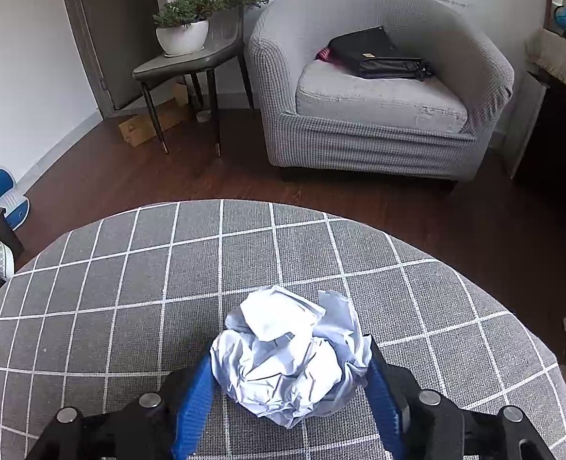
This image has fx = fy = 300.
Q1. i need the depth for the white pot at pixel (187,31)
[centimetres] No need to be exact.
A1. That's 96 centimetres.

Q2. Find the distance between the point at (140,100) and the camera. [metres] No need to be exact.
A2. 2.03 metres.

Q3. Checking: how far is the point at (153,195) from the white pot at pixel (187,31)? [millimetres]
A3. Around 687 millimetres.

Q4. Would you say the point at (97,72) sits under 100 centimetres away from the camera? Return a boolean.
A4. false

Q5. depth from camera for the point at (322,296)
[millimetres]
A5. Maybe 113 millimetres.

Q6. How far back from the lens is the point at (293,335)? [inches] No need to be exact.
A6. Its depth is about 4 inches.

